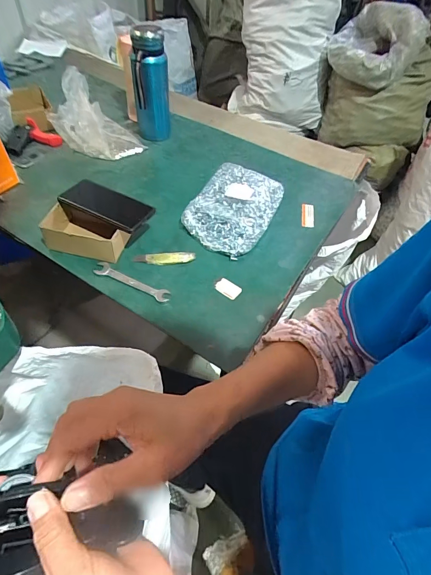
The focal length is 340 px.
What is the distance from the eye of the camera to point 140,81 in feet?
2.290

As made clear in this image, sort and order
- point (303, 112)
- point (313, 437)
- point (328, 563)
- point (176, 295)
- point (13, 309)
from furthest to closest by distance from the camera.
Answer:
point (303, 112)
point (13, 309)
point (176, 295)
point (313, 437)
point (328, 563)

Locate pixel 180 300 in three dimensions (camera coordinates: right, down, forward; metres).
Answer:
(-0.057, 0.021, 0.556)

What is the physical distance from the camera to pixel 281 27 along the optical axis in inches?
50.94

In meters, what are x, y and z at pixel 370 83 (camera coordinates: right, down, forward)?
(0.549, -0.719, 1.203)

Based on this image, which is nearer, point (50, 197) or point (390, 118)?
point (50, 197)

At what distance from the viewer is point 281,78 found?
156.9 cm

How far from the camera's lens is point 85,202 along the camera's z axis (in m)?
0.574

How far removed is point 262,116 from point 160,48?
1331 millimetres

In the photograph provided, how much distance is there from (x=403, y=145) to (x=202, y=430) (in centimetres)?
156.4

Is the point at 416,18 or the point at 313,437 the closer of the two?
the point at 313,437

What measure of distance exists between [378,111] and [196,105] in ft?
2.542

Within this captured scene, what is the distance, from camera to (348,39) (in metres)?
1.137

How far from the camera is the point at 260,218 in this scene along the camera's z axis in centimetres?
66.6

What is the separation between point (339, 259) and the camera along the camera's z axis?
878 mm

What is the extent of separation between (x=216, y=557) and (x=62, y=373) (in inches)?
13.64

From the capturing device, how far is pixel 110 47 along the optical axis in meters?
1.088

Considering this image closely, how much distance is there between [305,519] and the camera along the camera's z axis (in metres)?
0.363

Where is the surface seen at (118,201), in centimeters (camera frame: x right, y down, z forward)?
(-16.7, -14.9, 58.7)

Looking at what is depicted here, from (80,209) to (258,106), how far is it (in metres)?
1.535

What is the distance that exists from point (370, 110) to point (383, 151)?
7.79 inches

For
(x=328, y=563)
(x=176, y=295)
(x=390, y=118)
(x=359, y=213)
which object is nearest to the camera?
(x=328, y=563)

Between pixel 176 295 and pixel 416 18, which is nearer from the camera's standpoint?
pixel 176 295
